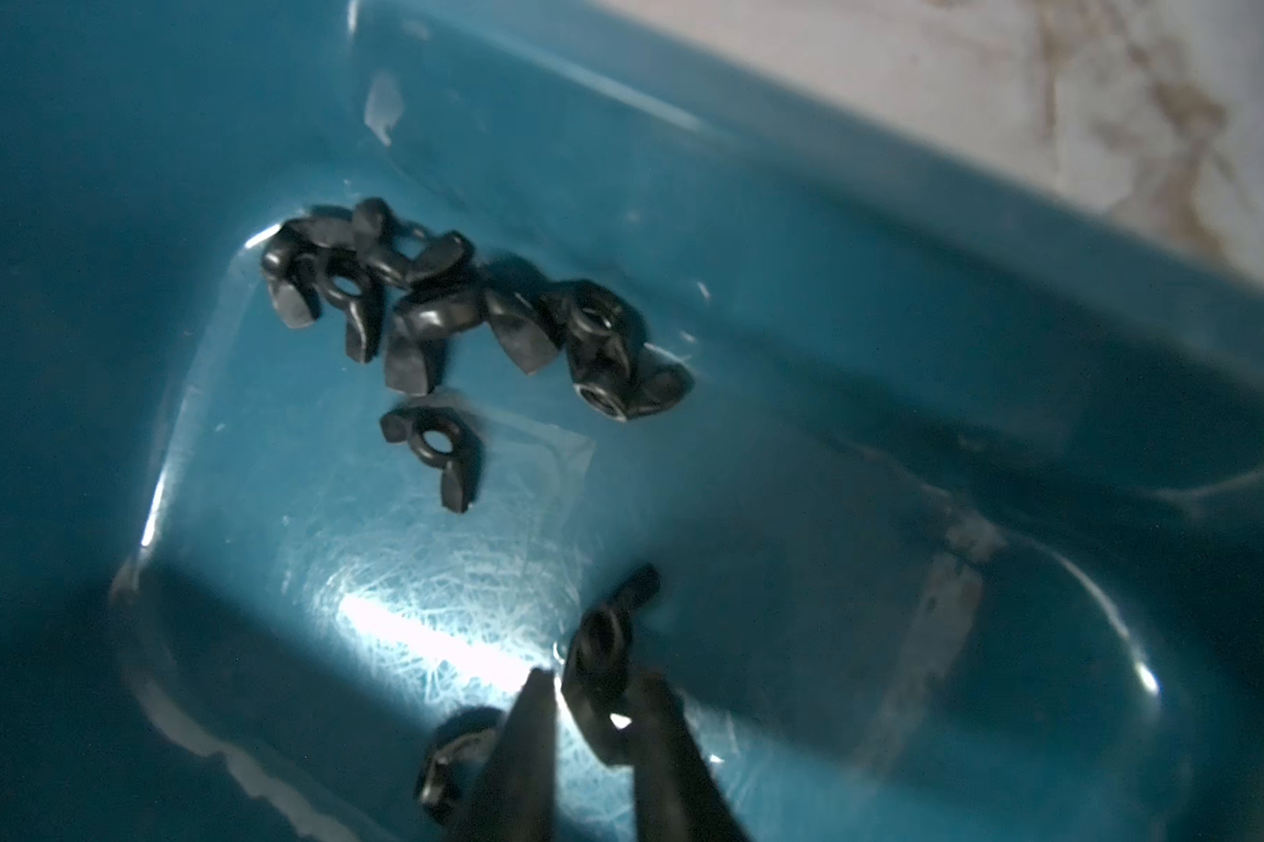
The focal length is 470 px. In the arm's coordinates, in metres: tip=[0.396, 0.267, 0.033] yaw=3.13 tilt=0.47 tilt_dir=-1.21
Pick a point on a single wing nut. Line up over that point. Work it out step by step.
Single wing nut: pixel (435, 448)
Going straight down, the gripper lands at: (598, 690)
Gap right in the image ≈ -0.039 m
Gap up in the image ≈ 0.045 m
Image right, in the arm's axes = (cos(yaw), sin(yaw)) = (cos(3.13), sin(3.13)) = (-1.000, 0.012)
Image up, in the arm's axes = (-sin(yaw), cos(yaw)) = (-0.012, -1.000)
Move = gap right × image right + gap up × image up = -0.039 × (-1.000, 0.012) + 0.045 × (-0.012, -1.000) = (0.038, -0.045) m
Goal = tip + move = (0.396, 0.267) + (0.038, -0.045) = (0.434, 0.222) m
Distance to move = √(0.038² + (-0.045)²) = 0.059 m
Lined up before the move (within 0.02 m)? 0.059 ≥ 0.02, so no
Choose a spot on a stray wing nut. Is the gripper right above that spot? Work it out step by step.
Stray wing nut: pixel (452, 760)
Going straight down, the gripper lands at: (598, 690)
Gap right in the image ≈ -0.036 m
Gap up in the image ≈ -0.023 m
Image right, in the arm's axes = (cos(yaw), sin(yaw)) = (cos(3.13), sin(3.13)) = (-1.000, 0.012)
Image up, in the arm's axes = (-sin(yaw), cos(yaw)) = (-0.012, -1.000)
Move = gap right × image right + gap up × image up = -0.036 × (-1.000, 0.012) + (-0.023) × (-0.012, -1.000) = (0.036, 0.023) m
Goal = tip + move = (0.396, 0.267) + (0.036, 0.023) = (0.432, 0.290) m
Distance to move = √(0.036² + 0.023²) = 0.043 m
Lined up (within 0.02 m)? 0.043 ≥ 0.02, so no
